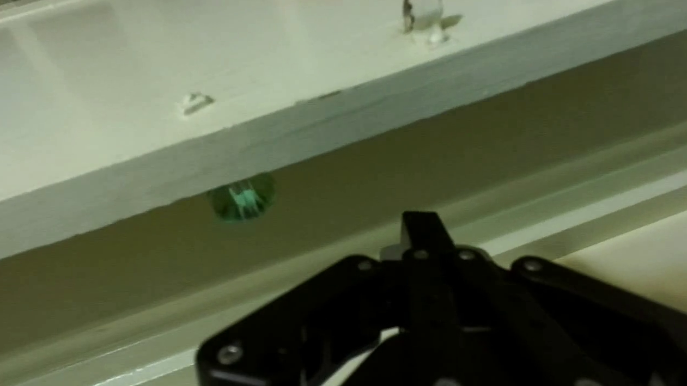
The green knob located at (x=243, y=199) lies at roughly 6.2 in from the camera.
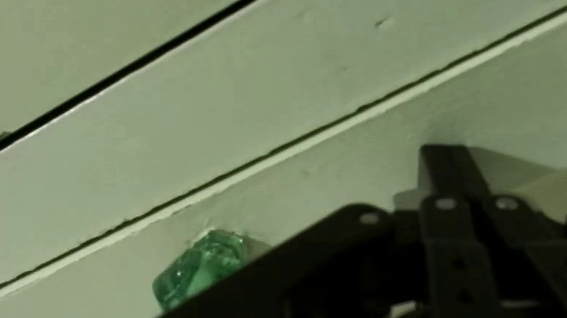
The point at (x=186, y=189) lies at roughly 7.9 in from the camera.
